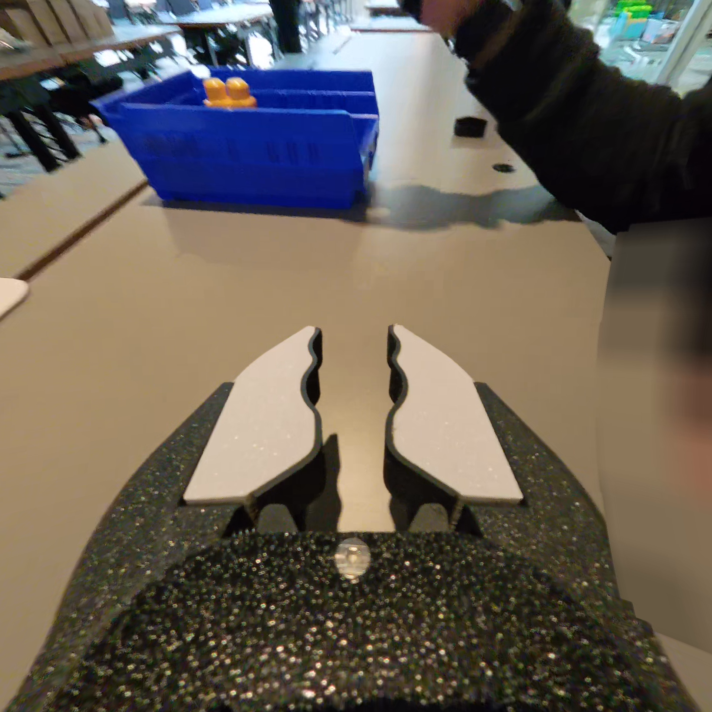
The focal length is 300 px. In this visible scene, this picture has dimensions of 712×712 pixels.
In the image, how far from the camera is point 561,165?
12.38 inches

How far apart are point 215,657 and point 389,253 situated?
0.32 m

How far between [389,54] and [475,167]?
132.3 centimetres

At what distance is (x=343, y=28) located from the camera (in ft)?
8.54

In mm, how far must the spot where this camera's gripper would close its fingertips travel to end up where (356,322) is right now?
116

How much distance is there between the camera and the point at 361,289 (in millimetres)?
286

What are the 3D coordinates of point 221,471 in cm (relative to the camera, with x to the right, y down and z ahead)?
(-3.0, 2.6, 6.7)

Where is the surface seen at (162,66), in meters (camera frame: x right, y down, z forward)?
(-2.752, -4.112, 4.244)

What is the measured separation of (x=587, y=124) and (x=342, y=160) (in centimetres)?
24.1

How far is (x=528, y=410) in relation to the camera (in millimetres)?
204

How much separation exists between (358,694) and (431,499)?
0.04 meters

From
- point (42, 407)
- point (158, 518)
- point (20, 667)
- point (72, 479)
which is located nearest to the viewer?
point (158, 518)

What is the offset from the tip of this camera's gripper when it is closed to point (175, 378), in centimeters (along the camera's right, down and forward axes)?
(-13.5, 2.7, 8.0)

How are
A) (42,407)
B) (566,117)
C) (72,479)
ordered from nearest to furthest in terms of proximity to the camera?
(72,479) → (42,407) → (566,117)

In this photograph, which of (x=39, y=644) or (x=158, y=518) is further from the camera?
(x=39, y=644)

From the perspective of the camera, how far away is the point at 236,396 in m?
0.09

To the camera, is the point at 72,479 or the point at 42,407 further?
the point at 42,407

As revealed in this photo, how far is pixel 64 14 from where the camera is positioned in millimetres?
1661

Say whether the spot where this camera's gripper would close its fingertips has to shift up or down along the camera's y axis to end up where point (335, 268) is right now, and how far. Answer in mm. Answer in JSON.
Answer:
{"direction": "up", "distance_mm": 80}

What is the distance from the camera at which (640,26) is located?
3.15 meters

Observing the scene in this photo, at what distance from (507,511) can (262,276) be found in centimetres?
29.1

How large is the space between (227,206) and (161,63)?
20.538 feet

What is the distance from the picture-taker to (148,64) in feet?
6.63

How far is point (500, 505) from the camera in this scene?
62 millimetres

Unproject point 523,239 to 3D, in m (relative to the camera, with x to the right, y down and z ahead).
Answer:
(0.188, -0.131, 0.336)

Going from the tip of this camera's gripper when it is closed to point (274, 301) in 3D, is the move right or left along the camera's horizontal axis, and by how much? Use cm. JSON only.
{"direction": "left", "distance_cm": 7.5}

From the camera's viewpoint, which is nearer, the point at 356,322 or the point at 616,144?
the point at 356,322
